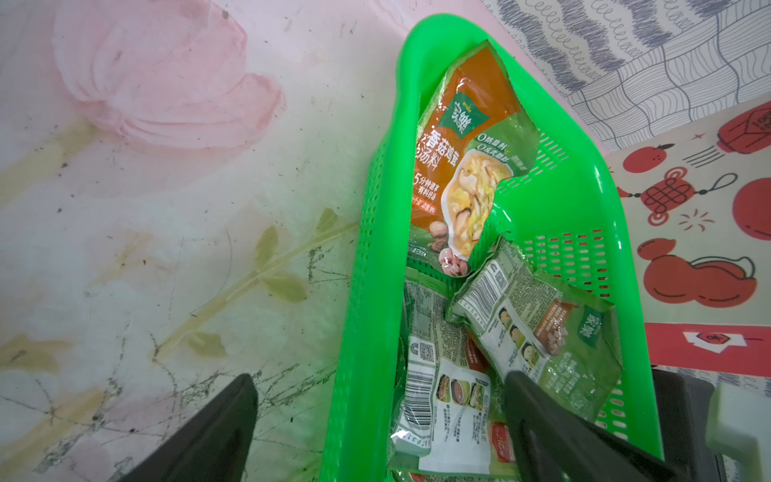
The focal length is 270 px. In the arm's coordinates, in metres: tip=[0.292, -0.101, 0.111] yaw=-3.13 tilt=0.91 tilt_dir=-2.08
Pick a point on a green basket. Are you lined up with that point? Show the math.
Green basket: at (568, 223)
Where the gripper would land if it went straight down: (381, 387)
Offset right in the picture ≈ 0.247 m
Offset up in the picture ≈ 0.109 m
Picture right, in the arm's axes = (cos(yaw), sin(yaw)) = (cos(-3.13), sin(-3.13)) = (-1.000, -0.012)
Picture up, in the arm's axes = (-sin(yaw), cos(yaw)) = (0.012, -1.000)
Move = offset right × picture right + offset up × picture up = 0.247 × (-1.000, -0.012) + 0.109 × (0.012, -1.000) = (-0.246, -0.112) m
Target = tip + move = (0.292, -0.101) + (-0.246, -0.112) = (0.046, -0.213) m
Distance to move = √((-0.246)² + (-0.112)²) = 0.270 m
Lined up (within 0.02 m)? 0.270 ≥ 0.02, so no
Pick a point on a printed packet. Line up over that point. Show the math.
Printed packet: at (451, 437)
Where the gripper would land if it went straight down: (381, 387)
Offset right in the picture ≈ 0.100 m
Offset up in the picture ≈ -0.052 m
Picture right, in the arm's axes = (cos(yaw), sin(yaw)) = (cos(-3.13), sin(-3.13)) = (-1.000, -0.012)
Picture up, in the arm's axes = (-sin(yaw), cos(yaw)) = (0.012, -1.000)
Move = offset right × picture right + offset up × picture up = 0.100 × (-1.000, -0.012) + (-0.052) × (0.012, -1.000) = (-0.101, 0.051) m
Target = tip + move = (0.292, -0.101) + (-0.101, 0.051) = (0.191, -0.050) m
Distance to move = √((-0.101)² + 0.051²) = 0.113 m
Lined up before moving (within 0.02 m)? 0.113 ≥ 0.02, so no
